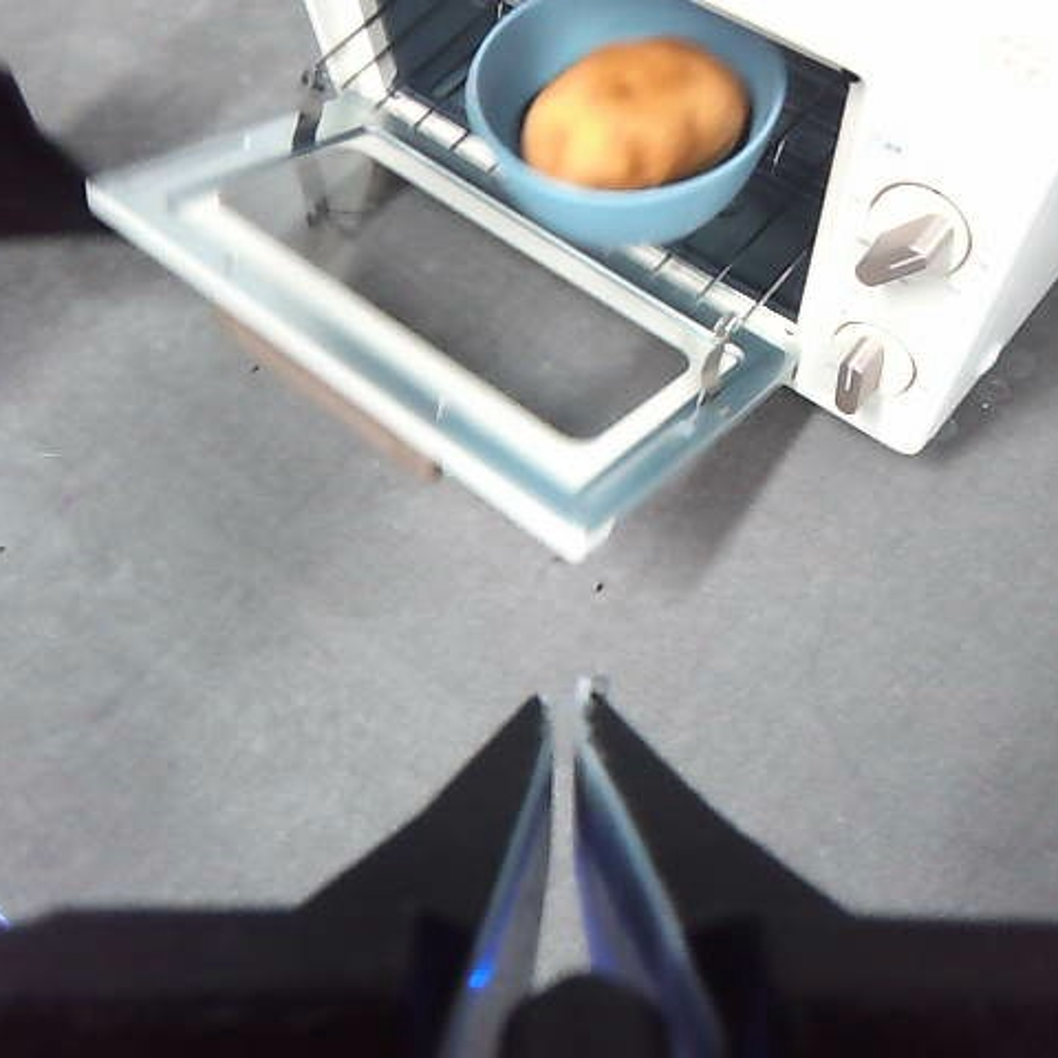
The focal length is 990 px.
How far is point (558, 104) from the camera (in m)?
0.390
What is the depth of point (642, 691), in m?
0.434
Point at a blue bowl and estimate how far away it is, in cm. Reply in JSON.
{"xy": [543, 38], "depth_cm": 41.2}
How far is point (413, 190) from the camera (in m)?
0.566
